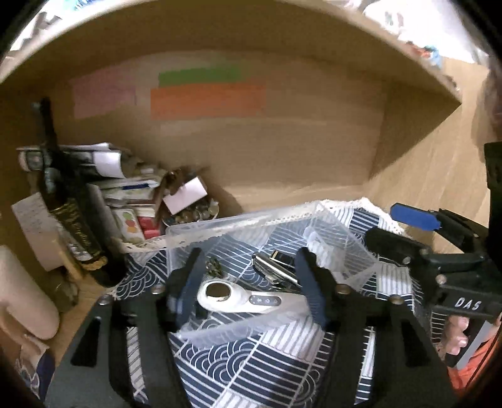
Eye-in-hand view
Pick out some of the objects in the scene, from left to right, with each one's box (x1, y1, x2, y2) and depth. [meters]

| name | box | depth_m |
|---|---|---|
| orange sticky note | [151, 83, 265, 120] | 0.288 |
| green sticky note | [158, 65, 243, 88] | 0.274 |
| white paper card | [163, 177, 207, 215] | 0.307 |
| clear plastic bin | [165, 201, 377, 348] | 0.337 |
| white handheld device | [197, 279, 309, 314] | 0.210 |

